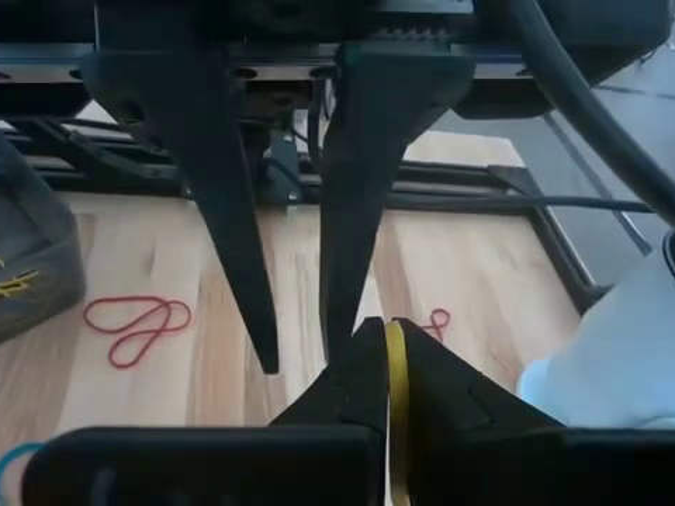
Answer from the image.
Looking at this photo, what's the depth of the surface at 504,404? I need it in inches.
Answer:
2.5
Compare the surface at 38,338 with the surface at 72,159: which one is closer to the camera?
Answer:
surface at 38,338
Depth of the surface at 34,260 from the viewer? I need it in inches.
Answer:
12.9
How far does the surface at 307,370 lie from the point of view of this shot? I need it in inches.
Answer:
15.4
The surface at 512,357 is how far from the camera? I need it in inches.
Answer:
17.3
